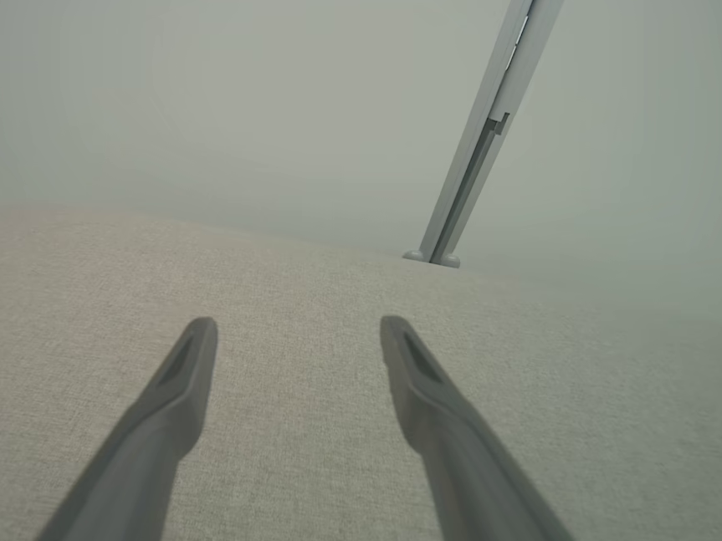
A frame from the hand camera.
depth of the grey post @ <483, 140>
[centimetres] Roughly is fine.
74 centimetres
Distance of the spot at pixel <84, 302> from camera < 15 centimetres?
No
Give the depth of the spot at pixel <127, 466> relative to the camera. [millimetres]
61 millimetres
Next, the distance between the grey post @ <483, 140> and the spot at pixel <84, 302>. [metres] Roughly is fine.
0.66 metres
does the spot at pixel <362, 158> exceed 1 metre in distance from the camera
No
